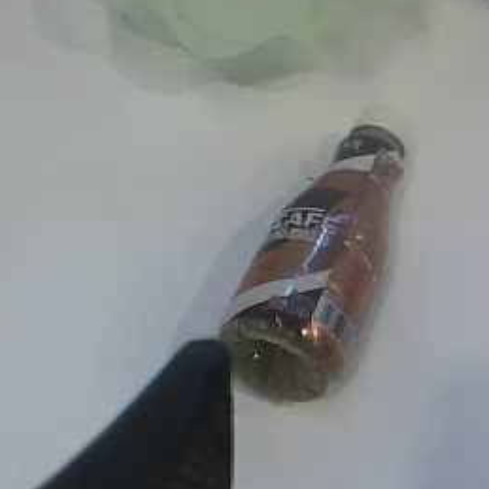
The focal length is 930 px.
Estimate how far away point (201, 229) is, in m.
0.48
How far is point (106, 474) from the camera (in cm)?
8.5
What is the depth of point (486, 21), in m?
0.62
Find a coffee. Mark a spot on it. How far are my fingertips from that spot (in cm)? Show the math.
Where the fingertips would meet: at (378, 404), depth ≈ 12.0 cm
Coffee: at (316, 261), depth ≈ 40.6 cm
Ahead = object depth - fingertip depth = 40.6 - 12.0 = 28.6 cm
Right of the fingertips ≈ -2.2 cm
Down from the fingertips ≈ 1.3 cm
Total distance = √(ahead² + right² + down²) = √(28.6² + (-2.2)² + 1.3²) = 28.7 cm
